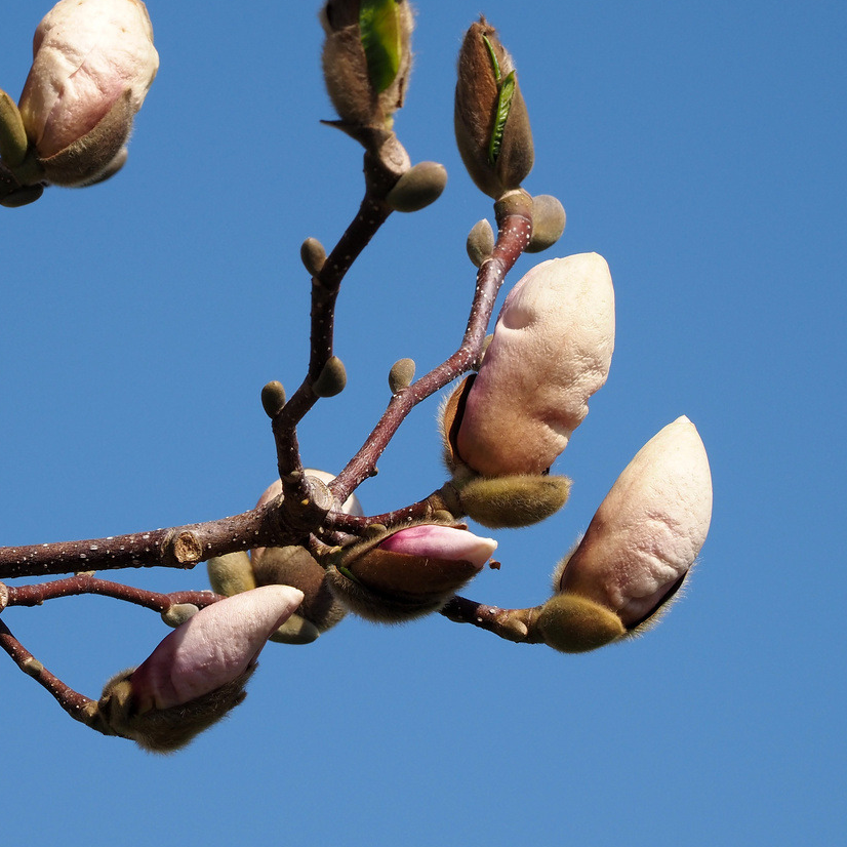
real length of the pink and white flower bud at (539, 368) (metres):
0.046
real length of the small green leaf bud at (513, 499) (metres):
0.020
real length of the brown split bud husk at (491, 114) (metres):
0.036
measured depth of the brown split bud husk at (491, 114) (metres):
0.432
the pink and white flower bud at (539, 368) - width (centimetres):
2.1
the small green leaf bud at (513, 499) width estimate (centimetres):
0.9
